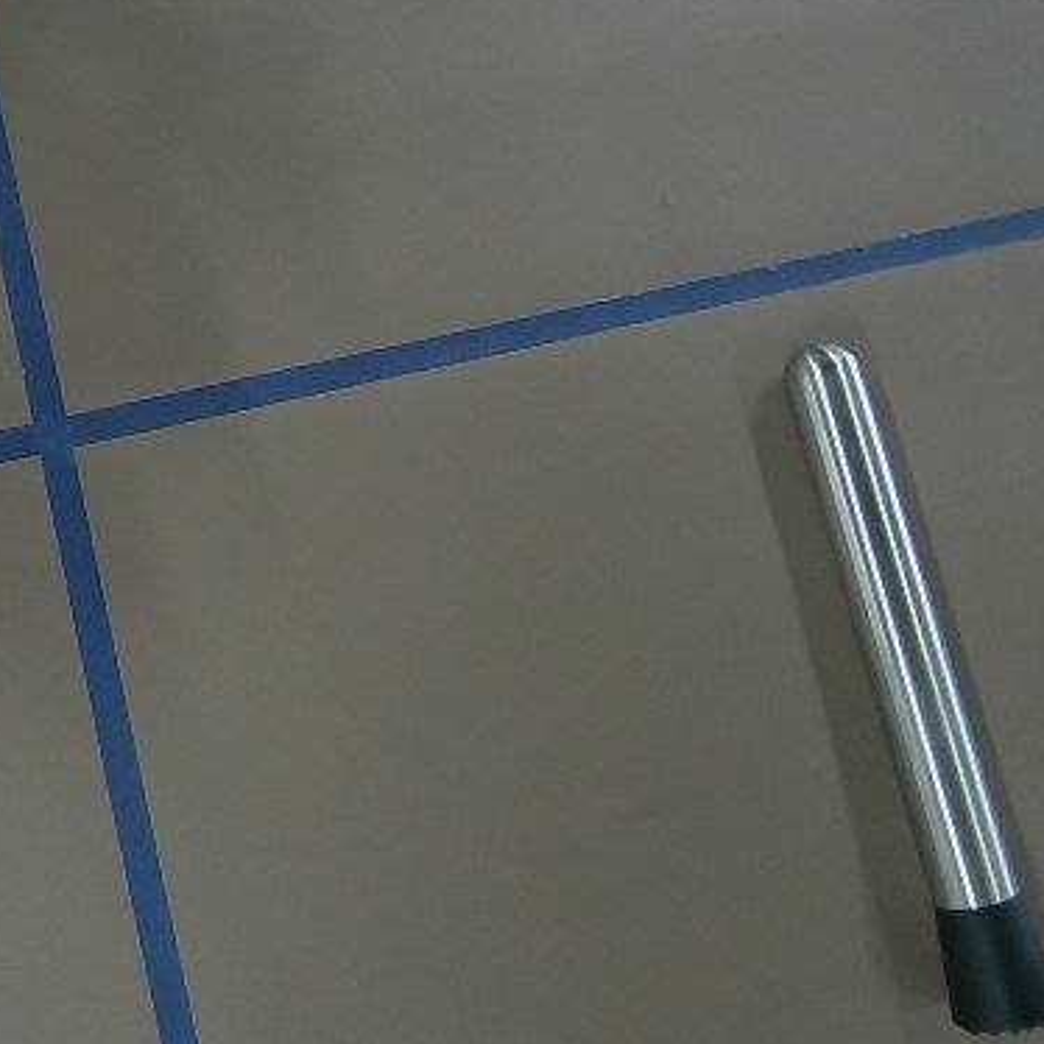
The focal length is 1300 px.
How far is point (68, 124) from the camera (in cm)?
40.3
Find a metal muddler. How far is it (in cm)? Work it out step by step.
Position in the image: (997, 972)
Edges: (808, 349), (1013, 1027)
Apparent span = sqrt((1013 - 808)^2 + (1027 - 349)^2) = 708 px
Physical span: about 20.7 cm
Depth = focal length * physical span / apparent span = 1300 * 20.7 / 708 = 38.0 cm
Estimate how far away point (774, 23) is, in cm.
43.7
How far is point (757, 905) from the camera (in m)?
0.39
